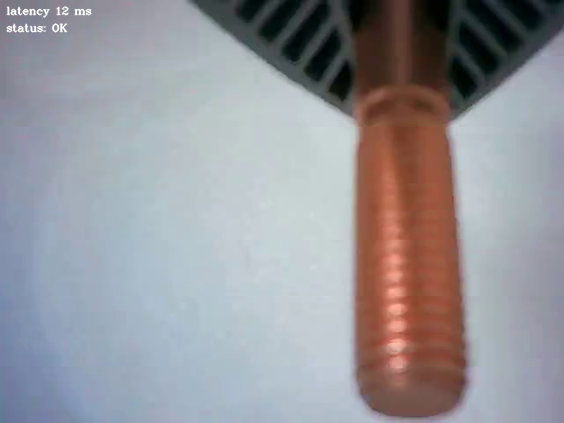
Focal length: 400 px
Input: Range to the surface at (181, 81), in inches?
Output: ~4.9 inches
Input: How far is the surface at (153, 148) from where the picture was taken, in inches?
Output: ~5.4 inches
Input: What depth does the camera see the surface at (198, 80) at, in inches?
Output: ~4.9 inches
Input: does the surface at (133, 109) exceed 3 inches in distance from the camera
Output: Yes
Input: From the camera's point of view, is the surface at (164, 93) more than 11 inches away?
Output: No
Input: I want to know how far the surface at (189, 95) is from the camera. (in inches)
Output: ~5.0 inches
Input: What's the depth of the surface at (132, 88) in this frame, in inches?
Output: ~4.9 inches
